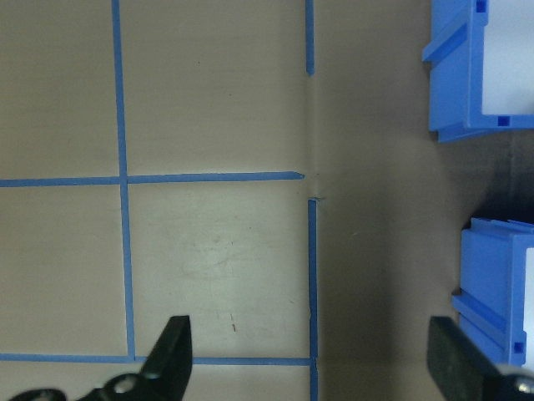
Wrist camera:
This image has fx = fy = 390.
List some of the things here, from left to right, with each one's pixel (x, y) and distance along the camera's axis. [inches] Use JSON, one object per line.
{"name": "blue plastic bin", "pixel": [479, 53], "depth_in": 13.3}
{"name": "blue plastic bin", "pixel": [496, 256], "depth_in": 15.0}

